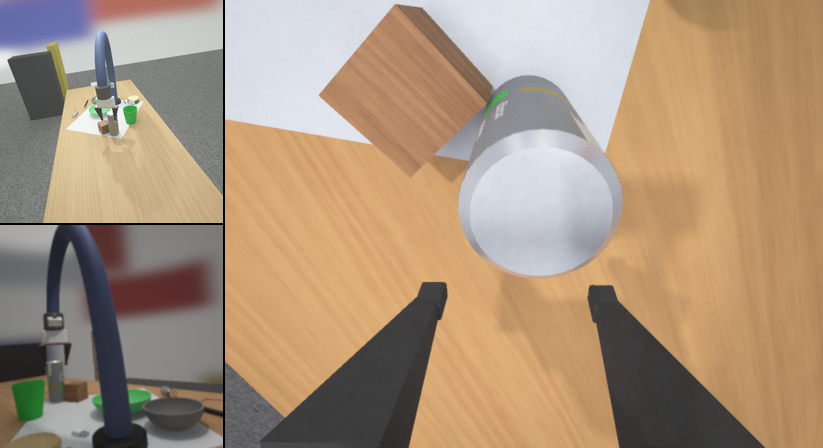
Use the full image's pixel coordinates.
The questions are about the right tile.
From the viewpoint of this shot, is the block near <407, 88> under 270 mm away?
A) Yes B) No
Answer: A
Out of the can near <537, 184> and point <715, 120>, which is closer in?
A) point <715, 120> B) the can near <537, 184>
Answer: B
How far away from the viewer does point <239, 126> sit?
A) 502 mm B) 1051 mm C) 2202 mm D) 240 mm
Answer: D
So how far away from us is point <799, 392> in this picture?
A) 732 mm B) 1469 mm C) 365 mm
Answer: C
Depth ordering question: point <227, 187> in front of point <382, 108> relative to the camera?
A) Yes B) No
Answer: B
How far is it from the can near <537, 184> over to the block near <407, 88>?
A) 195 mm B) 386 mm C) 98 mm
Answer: C
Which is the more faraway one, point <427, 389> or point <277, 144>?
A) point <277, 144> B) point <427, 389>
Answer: B
